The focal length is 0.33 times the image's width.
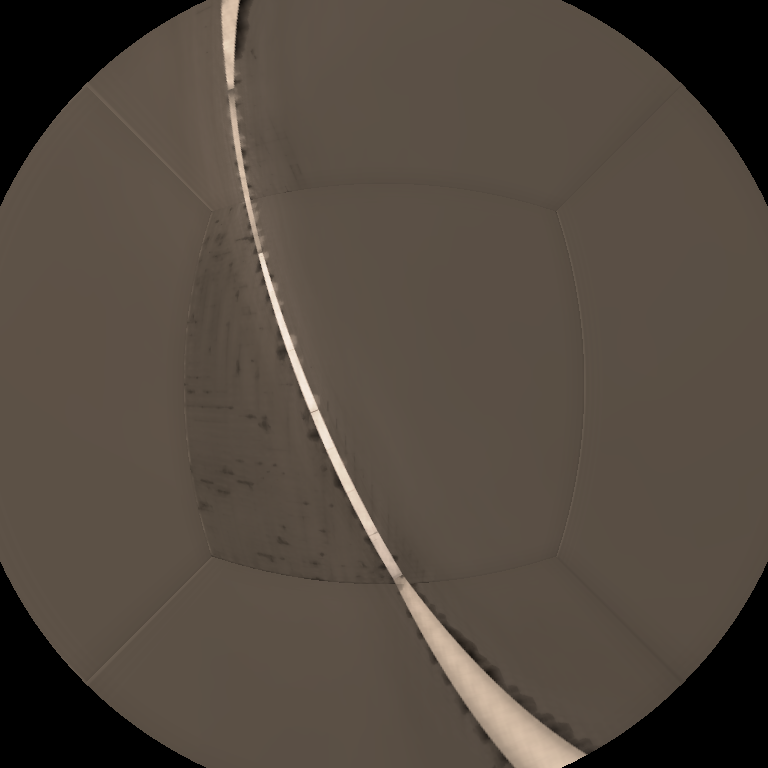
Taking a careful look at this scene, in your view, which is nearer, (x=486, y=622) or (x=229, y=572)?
(x=229, y=572)

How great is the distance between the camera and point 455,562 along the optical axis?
4.35 inches

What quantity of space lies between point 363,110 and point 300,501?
16.9 centimetres

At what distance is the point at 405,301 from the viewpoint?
0.062m

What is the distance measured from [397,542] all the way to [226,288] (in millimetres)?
446

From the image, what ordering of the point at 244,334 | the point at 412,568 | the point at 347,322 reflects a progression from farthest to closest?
the point at 412,568, the point at 244,334, the point at 347,322

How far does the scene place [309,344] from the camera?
14.99 inches

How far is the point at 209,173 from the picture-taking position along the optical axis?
132 mm

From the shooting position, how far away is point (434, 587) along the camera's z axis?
0.757 ft

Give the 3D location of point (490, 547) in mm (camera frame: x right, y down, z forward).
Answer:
(35, 54, 67)

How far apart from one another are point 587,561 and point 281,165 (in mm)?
252

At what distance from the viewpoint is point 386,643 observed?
10.0 centimetres

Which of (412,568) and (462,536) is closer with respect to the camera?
(462,536)

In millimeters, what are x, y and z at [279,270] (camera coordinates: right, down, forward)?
(-228, -248, 487)

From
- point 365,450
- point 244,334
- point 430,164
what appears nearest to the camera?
point 430,164

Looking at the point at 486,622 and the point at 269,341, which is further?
the point at 269,341

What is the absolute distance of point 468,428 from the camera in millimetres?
58

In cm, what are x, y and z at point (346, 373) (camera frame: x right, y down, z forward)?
(-2.6, -0.7, 17.6)

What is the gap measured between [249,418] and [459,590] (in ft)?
0.555

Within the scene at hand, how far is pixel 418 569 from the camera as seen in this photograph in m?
0.291

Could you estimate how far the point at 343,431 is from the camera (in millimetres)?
405

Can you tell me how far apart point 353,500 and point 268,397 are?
4.661ft

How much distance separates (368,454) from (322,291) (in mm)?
155
